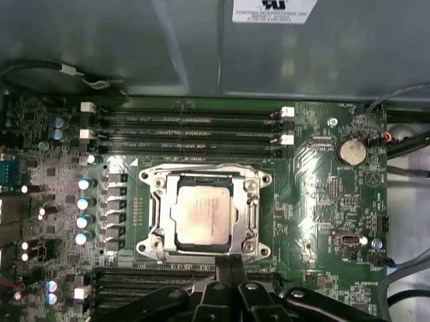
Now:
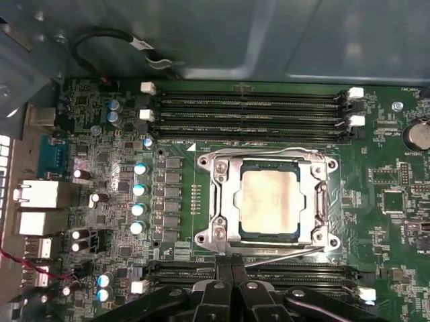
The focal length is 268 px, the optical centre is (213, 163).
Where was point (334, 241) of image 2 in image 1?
[264, 251]
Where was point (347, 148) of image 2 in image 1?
[282, 163]
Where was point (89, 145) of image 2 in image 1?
[37, 160]
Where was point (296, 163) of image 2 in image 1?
[230, 178]
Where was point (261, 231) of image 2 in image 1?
[195, 242]
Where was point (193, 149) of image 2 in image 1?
[136, 164]
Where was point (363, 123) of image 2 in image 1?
[291, 142]
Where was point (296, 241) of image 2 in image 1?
[228, 251]
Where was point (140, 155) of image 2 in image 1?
[85, 170]
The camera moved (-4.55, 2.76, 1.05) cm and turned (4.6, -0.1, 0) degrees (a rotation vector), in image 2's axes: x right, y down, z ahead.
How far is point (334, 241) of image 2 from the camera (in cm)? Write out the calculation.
In image 1: (264, 251)
Lens distortion: small
With the camera's turn undone = (264, 251) rotated by (-4.6, 0.1, 0) degrees = (266, 276)
Parallax in x = 266 - 334 = -68 px
Pixels from centre = 266 - 213 = 53 px
Depth = (focal length × move right - pixels from centre × move ahead) / parallax = (268 × (-4.55) - 53 × 1.05) / (-68) = (-1219.4 - 55.65) / (-68) = -1275.05 / (-68) = 18.8 cm
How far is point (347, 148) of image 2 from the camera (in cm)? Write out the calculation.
In image 1: (282, 163)
Lens distortion: small
With the camera's turn undone = (282, 163) rotated by (-4.6, 0.1, 0) degrees = (283, 185)
Parallax in x = 283 - 347 = -64 px
Pixels from centre = 283 - 213 = 70 px
Depth = (focal length × move right - pixels from centre × move ahead) / parallax = (268 × (-4.55) - 70 × 1.05) / (-64) = (-1219.4 - 73.5) / (-64) = -1292.9 / (-64) = 20.2 cm
